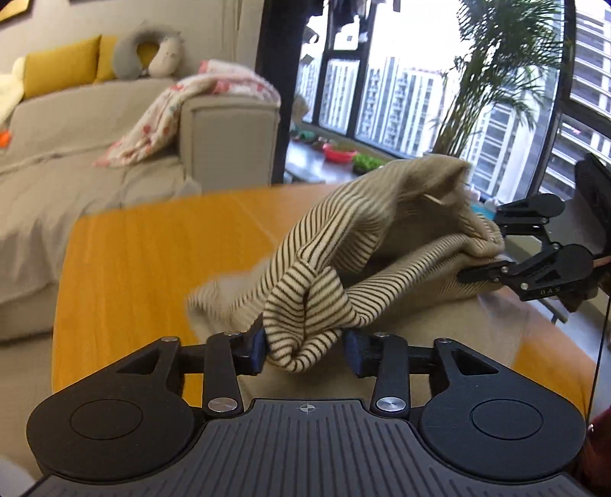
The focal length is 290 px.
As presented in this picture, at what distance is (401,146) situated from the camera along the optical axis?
2551mm

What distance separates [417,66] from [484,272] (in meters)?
2.625

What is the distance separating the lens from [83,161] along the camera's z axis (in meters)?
0.722

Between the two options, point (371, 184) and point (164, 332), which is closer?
point (371, 184)

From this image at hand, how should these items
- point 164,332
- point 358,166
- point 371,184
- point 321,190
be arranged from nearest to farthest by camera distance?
point 371,184 < point 164,332 < point 321,190 < point 358,166

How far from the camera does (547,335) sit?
0.268m

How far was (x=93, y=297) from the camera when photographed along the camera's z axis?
0.226 m

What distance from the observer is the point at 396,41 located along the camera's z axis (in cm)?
206.8

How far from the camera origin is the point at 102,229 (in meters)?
0.319

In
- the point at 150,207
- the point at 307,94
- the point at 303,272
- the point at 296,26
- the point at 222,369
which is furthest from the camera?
the point at 307,94

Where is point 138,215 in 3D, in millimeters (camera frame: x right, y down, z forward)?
(-245, -55, 363)

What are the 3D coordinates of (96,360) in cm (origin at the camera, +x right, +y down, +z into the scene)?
(-17.2, 8.7, 17.4)

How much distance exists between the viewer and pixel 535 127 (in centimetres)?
138.2

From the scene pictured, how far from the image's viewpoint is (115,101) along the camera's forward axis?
867mm

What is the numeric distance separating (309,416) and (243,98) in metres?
0.805

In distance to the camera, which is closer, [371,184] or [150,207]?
[371,184]

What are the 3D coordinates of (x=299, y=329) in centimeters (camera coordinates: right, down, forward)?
(-0.3, 3.2, 11.8)

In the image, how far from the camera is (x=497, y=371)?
6.8cm

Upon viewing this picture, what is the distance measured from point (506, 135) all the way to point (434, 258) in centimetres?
218.6

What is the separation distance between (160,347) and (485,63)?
2.201m

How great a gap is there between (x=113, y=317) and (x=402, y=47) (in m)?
2.903

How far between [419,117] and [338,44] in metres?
1.398

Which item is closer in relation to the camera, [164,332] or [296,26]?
[164,332]
